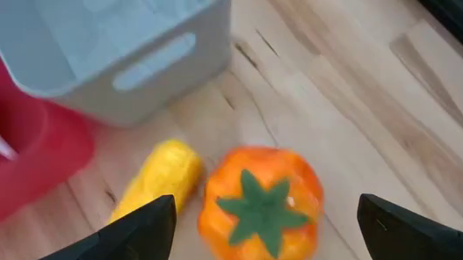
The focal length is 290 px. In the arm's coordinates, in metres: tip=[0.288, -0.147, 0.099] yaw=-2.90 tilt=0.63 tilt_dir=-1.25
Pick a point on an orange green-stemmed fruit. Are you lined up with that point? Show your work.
Orange green-stemmed fruit: at (262, 211)
Where the gripper would land, going straight down: (265, 217)
Offset right in the image ≈ -0.001 m
Offset up in the image ≈ 0.002 m
Image right, in the arm's axes = (cos(yaw), sin(yaw)) = (cos(-2.90), sin(-2.90)) = (-0.971, -0.239)
Image up, in the arm's axes = (-sin(yaw), cos(yaw)) = (0.239, -0.971)
Move = offset right × image right + offset up × image up = -0.001 × (-0.971, -0.239) + 0.002 × (0.239, -0.971) = (0.001, -0.002) m
Goal = tip + move = (0.288, -0.147) + (0.001, -0.002) = (0.289, -0.149) m
Distance to move = √(0.001² + (-0.002)²) = 0.002 m
Lined up (within 0.02 m)? 0.002 < 0.02, so yes
